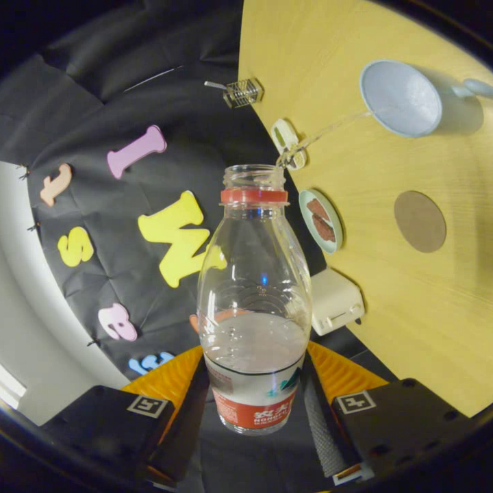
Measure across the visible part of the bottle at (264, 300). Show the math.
Real span ≈ 5.3 cm
Edges: (198, 300), (311, 300)
Apparent span = 311 - 198 = 113 px
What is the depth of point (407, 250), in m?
0.287
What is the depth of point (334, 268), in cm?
62.0
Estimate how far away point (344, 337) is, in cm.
84.5
